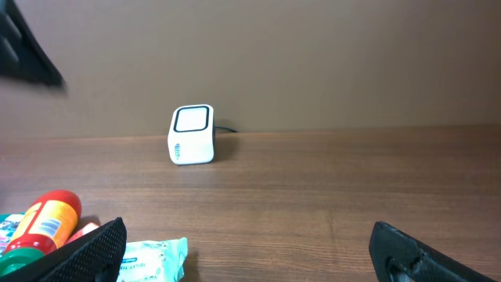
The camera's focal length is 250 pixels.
Before I do anything, I need to know how wide the white barcode scanner at (190, 138) is.
[A] 50 mm
[B] 94 mm
B

Which is nearer in depth, the white barcode scanner at (190, 138) or the mint-green pouch at (153, 258)?
[A] the white barcode scanner
[B] the mint-green pouch
B

